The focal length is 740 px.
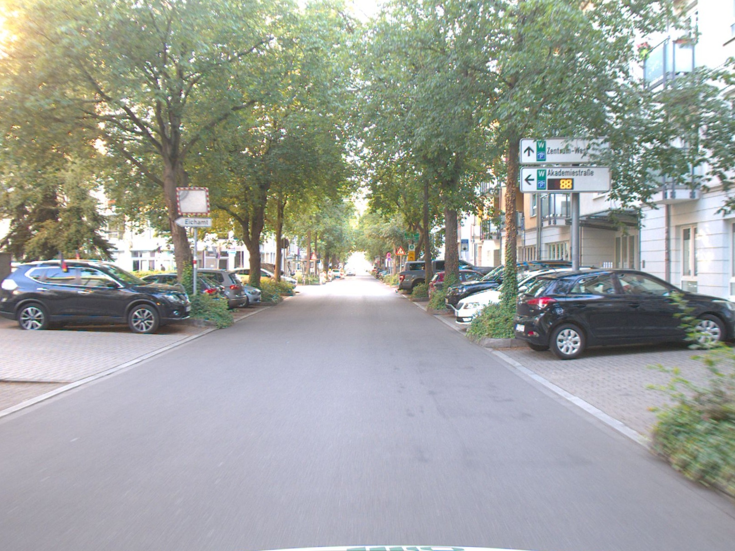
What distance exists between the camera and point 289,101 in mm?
19688

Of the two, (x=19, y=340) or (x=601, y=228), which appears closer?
(x=19, y=340)

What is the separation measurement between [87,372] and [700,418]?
9056 mm

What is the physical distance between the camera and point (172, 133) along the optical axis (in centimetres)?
2091

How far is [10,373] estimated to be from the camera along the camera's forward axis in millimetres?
11294

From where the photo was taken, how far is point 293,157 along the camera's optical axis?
29574 millimetres

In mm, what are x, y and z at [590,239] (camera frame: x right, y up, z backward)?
(9314, 1454, -31048)

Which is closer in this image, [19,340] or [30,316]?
[19,340]

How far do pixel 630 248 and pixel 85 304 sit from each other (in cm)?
2075

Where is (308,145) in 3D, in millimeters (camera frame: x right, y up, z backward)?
(-2372, 4960, -29770)

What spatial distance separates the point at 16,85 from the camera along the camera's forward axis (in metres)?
14.4

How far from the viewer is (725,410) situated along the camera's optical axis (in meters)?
6.16

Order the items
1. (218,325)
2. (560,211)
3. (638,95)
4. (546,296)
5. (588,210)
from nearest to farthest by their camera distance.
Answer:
(546,296) < (638,95) < (218,325) < (588,210) < (560,211)

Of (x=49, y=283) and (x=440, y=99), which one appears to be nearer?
(x=440, y=99)

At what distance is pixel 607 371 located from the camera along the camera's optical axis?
11.4 metres

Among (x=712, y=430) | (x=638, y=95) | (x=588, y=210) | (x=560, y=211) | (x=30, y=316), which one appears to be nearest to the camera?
(x=712, y=430)

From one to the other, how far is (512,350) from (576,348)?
6.78 feet

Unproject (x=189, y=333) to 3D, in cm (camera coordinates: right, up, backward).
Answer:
(-453, -140, -1886)

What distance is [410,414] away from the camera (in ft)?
26.7

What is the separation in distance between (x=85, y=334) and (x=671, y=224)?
16686mm

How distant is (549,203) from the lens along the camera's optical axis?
32734mm

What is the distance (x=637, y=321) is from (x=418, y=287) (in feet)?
82.1

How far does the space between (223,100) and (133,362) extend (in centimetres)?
1052
